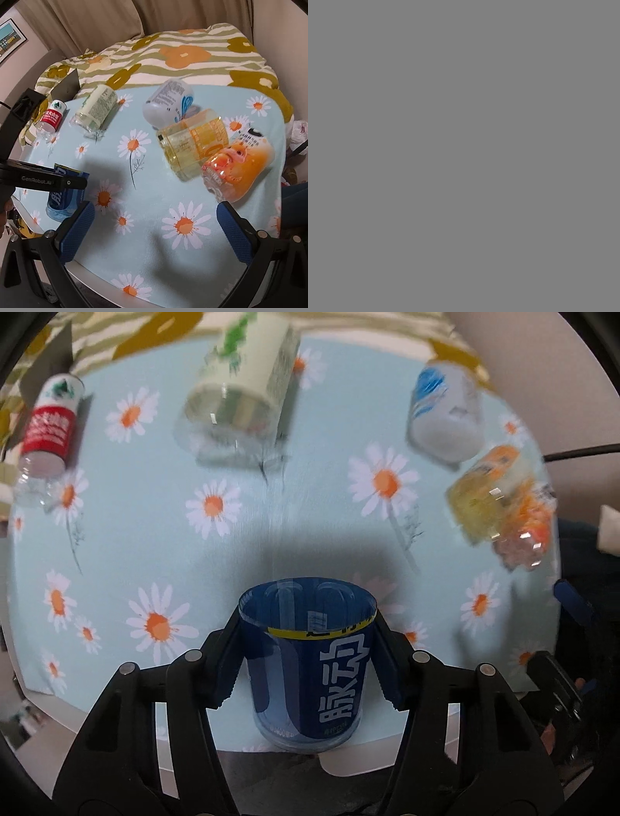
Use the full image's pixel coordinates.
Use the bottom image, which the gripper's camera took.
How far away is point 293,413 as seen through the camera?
163 millimetres

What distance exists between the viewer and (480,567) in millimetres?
189

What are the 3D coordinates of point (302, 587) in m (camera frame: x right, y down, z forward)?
(-0.003, 0.021, 0.131)

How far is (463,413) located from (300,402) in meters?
0.124

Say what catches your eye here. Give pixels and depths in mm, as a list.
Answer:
- table (272,528): 160 mm
- blue cup (310,673): 82 mm

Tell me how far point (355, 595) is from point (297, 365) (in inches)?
7.54

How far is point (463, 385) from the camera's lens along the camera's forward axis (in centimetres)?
12.4

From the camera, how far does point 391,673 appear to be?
0.074 m

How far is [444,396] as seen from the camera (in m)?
0.127

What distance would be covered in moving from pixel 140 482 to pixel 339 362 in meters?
0.199

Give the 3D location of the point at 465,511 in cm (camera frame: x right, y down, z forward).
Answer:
(13.2, -3.2, 16.7)

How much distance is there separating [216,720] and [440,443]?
289 mm

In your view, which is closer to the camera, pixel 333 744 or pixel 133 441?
pixel 333 744

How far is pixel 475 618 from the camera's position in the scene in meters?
0.188

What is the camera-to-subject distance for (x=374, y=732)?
168 millimetres

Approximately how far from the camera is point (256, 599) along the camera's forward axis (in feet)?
0.372

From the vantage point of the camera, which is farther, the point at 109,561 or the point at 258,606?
the point at 109,561
